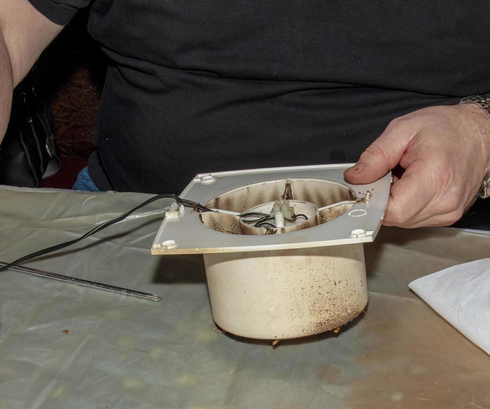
Could a parallel gripper set to 7 cm close around the white plastic fan housing? (yes/no) no
How long do you think the square faceplate is, in centimetres? 16.5
